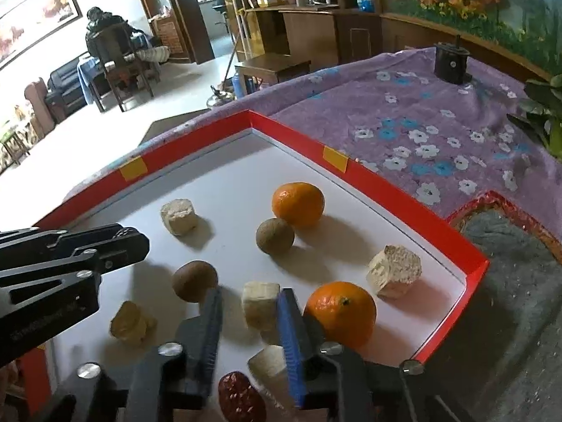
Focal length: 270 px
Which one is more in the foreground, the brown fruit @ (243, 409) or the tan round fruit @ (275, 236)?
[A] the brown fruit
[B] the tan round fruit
[A]

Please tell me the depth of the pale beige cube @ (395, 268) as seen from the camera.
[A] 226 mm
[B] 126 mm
[B]

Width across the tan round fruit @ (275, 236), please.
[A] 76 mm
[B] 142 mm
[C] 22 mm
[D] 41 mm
[C]

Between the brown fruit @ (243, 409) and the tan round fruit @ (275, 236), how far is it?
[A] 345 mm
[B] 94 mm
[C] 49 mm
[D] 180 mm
[B]

